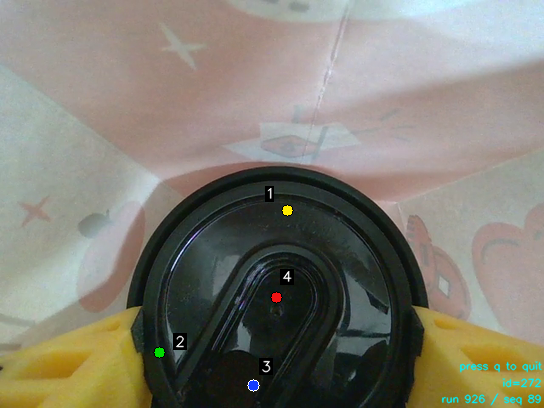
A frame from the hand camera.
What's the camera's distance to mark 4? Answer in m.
roughly 0.089 m
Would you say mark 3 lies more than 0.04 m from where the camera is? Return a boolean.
true
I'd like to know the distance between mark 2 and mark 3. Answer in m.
roughly 0.024 m
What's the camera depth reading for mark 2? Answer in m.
roughly 0.081 m
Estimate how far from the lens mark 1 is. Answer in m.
roughly 0.096 m
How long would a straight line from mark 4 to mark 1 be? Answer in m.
roughly 0.024 m
